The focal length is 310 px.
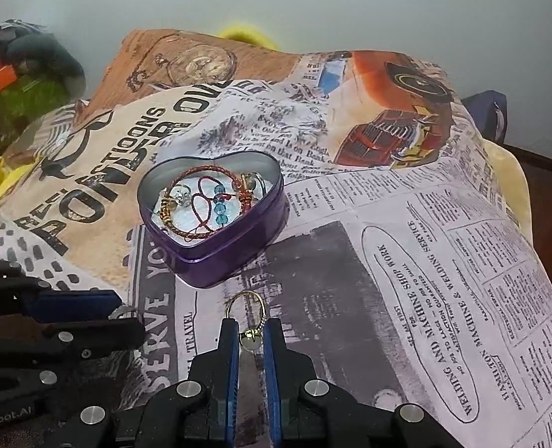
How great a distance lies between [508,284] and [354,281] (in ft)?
0.364

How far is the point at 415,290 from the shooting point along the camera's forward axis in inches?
6.18

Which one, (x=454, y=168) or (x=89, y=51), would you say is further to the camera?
(x=89, y=51)

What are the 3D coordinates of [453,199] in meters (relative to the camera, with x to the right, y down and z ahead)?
(0.143, -0.023, 0.218)

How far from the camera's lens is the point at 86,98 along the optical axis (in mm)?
1425

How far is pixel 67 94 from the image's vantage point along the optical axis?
136.4 cm

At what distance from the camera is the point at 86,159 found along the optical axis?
10.54 inches

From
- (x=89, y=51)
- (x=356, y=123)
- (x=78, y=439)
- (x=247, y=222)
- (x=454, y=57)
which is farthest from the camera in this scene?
(x=89, y=51)

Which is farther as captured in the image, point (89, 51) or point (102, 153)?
point (89, 51)

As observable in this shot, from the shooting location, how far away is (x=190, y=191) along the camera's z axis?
0.673ft

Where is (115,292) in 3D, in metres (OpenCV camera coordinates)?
(-0.092, 0.039, 0.157)

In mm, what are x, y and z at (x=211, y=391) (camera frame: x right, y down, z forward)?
(-17, 46, 75)

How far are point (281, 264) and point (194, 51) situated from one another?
0.532 m

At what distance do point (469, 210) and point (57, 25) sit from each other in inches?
74.46

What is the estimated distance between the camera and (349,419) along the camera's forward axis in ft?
0.205

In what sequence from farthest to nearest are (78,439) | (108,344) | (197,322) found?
(197,322), (108,344), (78,439)

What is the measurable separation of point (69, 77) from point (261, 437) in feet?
6.217

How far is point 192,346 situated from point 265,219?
0.086m

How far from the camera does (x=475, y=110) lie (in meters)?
1.040

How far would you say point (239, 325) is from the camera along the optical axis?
15.1 cm

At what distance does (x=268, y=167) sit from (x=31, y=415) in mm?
192

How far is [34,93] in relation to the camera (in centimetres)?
111.1

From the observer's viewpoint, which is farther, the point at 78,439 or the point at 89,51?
the point at 89,51
